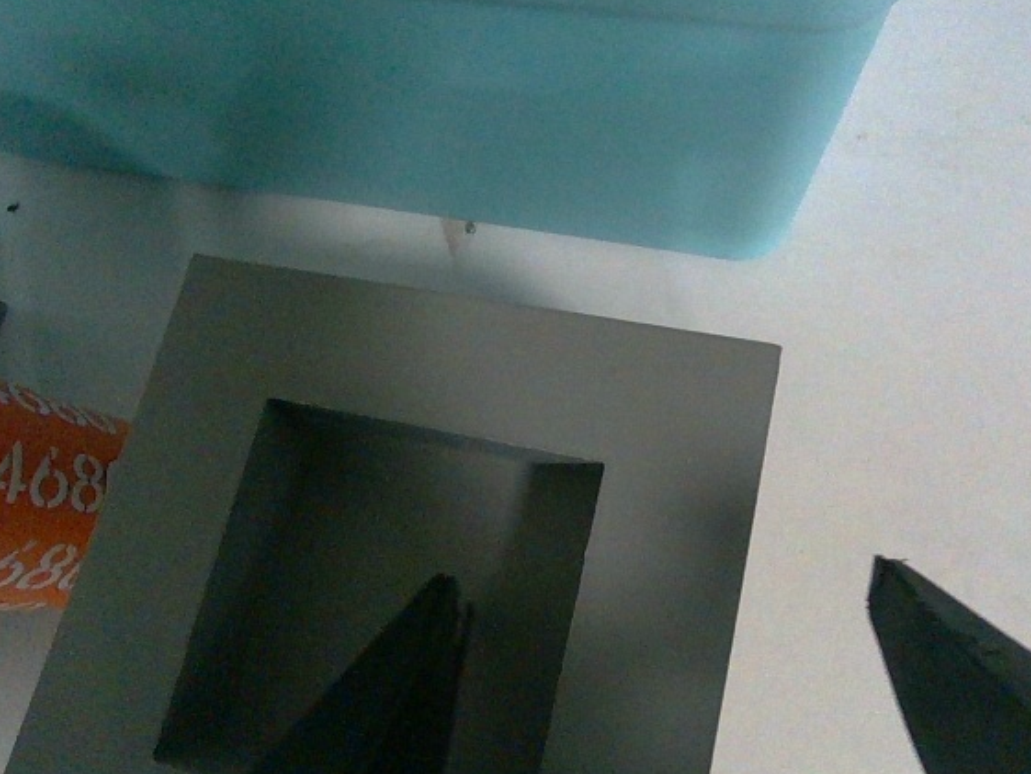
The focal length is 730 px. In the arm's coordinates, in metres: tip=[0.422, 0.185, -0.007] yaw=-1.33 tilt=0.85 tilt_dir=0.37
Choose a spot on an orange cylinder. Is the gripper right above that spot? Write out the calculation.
Orange cylinder: at (41, 504)
Where the gripper would land: (631, 584)
Offset right in the image ~ -0.114 m
Offset up in the image ~ 0.016 m
Image right, in the arm's axes = (cos(yaw), sin(yaw)) = (cos(-1.33), sin(-1.33)) = (0.238, -0.971)
Image up, in the arm's axes = (-sin(yaw), cos(yaw)) = (0.971, 0.238)
Move = offset right * image right + offset up * image up = -0.114 * (0.238, -0.971) + 0.016 * (0.971, 0.238) = (-0.012, 0.115) m
New position = tip + move = (0.422, 0.185) + (-0.012, 0.115) = (0.410, 0.300) m
Length of the move = sqrt((-0.012)**2 + 0.115**2) = 0.116 m
Lined up (within 0.02 m)? 0.116 >= 0.02, so no
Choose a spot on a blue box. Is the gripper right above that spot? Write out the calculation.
Blue box: at (447, 100)
Where the gripper would land: (631, 584)
Offset right in the image ~ -0.034 m
Offset up in the image ~ 0.089 m
Image right, in the arm's axes = (cos(yaw), sin(yaw)) = (cos(-1.33), sin(-1.33)) = (0.238, -0.971)
Image up, in the arm's axes = (-sin(yaw), cos(yaw)) = (0.971, 0.238)
Move = offset right * image right + offset up * image up = -0.034 * (0.238, -0.971) + 0.089 * (0.971, 0.238) = (0.078, 0.054) m
New position = tip + move = (0.422, 0.185) + (0.078, 0.054) = (0.500, 0.239) m
Length of the move = sqrt(0.078**2 + 0.054**2) = 0.095 m
Lined up (within 0.02 m)? 0.095 >= 0.02, so no
